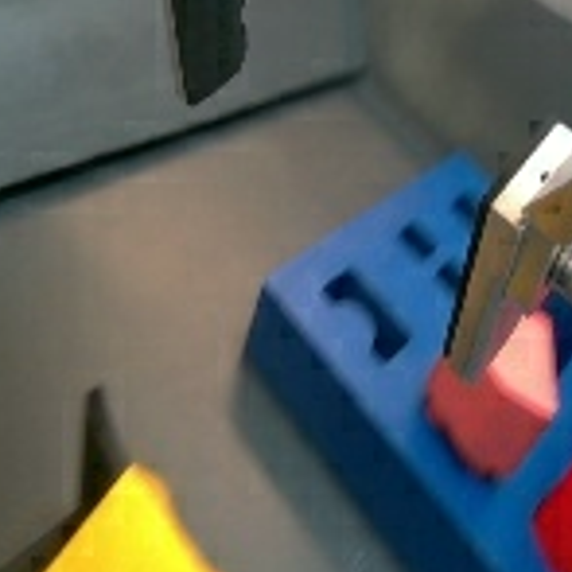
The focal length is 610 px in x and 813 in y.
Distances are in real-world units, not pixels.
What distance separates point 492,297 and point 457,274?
0.974 feet

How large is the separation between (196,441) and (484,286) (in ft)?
0.778

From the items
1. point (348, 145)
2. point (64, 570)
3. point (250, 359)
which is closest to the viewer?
point (64, 570)

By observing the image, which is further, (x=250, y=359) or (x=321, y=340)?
(x=250, y=359)

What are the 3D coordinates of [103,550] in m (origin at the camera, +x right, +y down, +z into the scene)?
(-0.062, 0.067, 0.205)

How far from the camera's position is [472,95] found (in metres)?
0.558

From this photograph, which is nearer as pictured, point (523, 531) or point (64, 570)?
point (64, 570)

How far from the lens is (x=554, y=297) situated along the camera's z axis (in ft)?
1.079

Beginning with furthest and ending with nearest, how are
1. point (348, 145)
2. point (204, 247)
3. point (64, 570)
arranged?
point (348, 145) → point (204, 247) → point (64, 570)

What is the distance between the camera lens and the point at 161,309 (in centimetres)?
37.5

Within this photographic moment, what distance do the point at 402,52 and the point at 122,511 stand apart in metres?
0.481

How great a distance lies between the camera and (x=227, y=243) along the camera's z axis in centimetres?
42.6

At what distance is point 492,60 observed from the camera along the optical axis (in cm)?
54.4

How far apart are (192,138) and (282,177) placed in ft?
0.242

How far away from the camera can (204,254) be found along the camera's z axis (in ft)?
1.352

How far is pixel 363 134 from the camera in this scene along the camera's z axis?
563 millimetres

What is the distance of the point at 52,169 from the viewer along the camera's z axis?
39.6 cm

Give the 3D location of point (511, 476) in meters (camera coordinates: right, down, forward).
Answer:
(0.120, 0.076, 0.317)

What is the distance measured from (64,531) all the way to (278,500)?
0.109m

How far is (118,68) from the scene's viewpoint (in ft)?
1.417

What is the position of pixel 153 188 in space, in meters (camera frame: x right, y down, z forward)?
(-0.093, -0.051, 0.433)

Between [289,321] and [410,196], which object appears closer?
[289,321]

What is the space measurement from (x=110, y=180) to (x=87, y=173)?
0.016 meters
